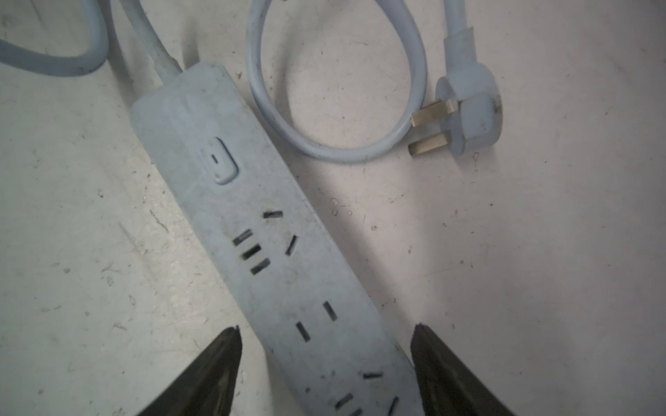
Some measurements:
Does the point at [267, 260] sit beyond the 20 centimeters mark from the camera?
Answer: no
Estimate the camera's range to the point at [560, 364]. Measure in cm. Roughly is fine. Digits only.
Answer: 13
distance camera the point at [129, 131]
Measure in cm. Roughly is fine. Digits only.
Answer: 12
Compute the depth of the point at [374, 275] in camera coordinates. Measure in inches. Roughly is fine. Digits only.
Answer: 5
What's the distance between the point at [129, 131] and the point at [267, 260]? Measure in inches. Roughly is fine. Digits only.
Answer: 4
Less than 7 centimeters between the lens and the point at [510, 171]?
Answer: no
